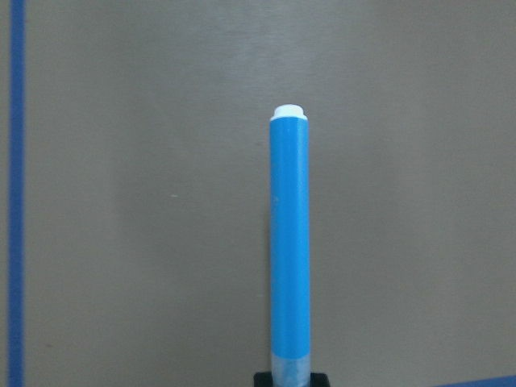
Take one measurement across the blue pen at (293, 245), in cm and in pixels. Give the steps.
Physical size ≈ 1.3 cm
Endpoints: (271, 246), (308, 245)
Apparent size = √((308 − 271)² + (246 − 245)²) = 37 px
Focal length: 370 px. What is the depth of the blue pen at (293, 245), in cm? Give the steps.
Depth = focal length × physical size ÷ apparent size = 370 × 1.3 ÷ 37 = 13.0 cm
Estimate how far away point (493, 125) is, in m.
0.228
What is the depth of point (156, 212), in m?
0.225
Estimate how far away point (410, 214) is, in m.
0.224
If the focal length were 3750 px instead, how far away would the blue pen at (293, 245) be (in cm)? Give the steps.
Depth = focal length × physical size ÷ apparent size = 3750 × 1.3 ÷ 37 = 131.8 cm
